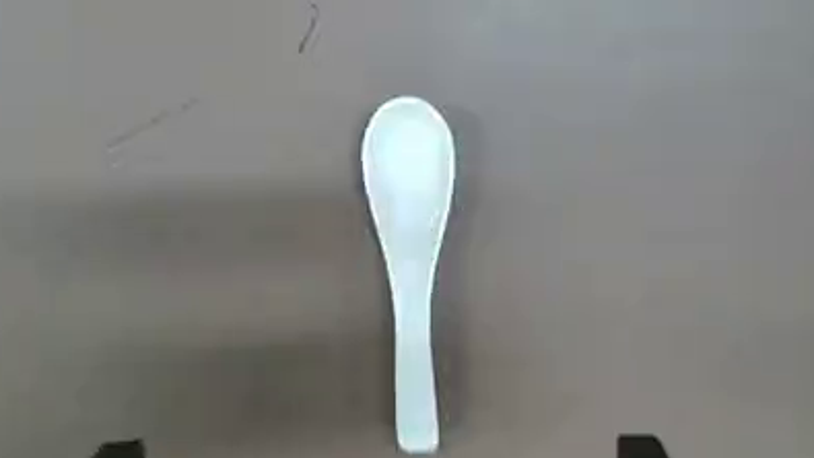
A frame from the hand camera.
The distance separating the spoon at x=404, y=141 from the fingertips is 0.167 meters.
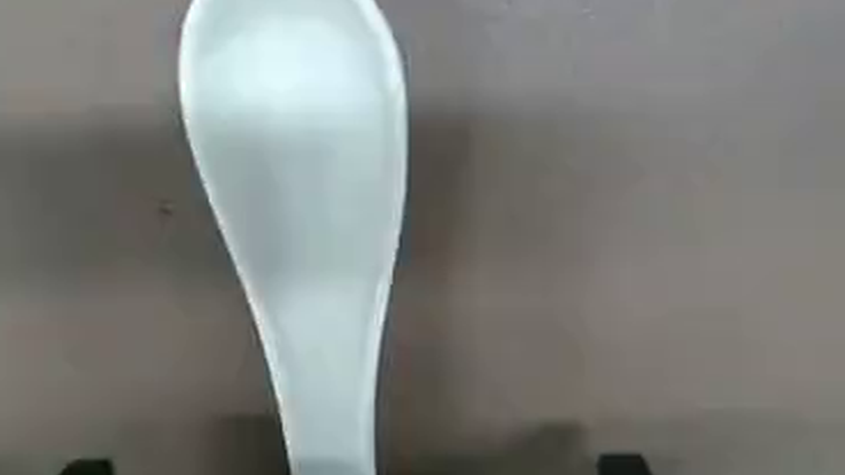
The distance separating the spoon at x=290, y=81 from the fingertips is 0.069 meters.
